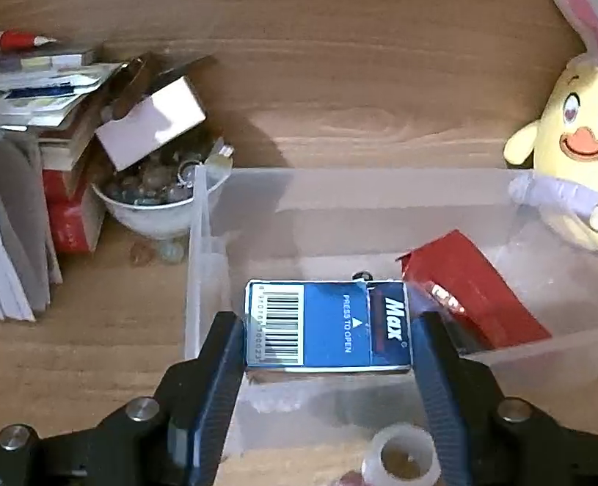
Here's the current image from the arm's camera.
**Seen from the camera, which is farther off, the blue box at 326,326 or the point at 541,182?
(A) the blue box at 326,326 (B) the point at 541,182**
B

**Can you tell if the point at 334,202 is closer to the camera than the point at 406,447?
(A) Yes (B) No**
B

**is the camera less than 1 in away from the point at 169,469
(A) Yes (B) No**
B

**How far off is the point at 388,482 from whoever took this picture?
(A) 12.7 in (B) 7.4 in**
B

